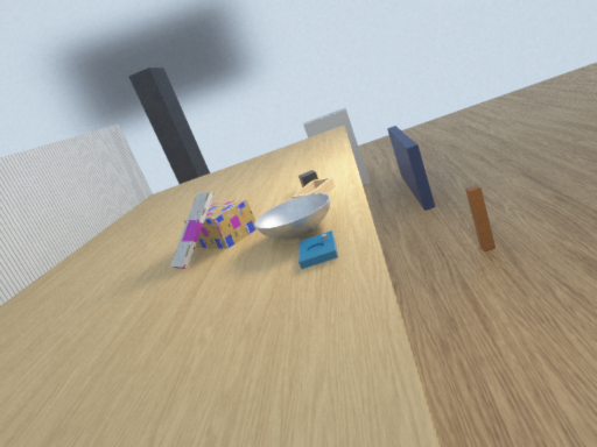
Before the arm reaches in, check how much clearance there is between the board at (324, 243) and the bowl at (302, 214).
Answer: about 2.0 centimetres
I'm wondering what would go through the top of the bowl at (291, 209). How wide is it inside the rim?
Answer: about 13.7 centimetres
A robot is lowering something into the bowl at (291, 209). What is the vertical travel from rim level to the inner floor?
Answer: about 4.0 centimetres
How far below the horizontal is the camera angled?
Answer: about 18 deg
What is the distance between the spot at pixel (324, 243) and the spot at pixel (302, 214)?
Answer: about 17.8 centimetres
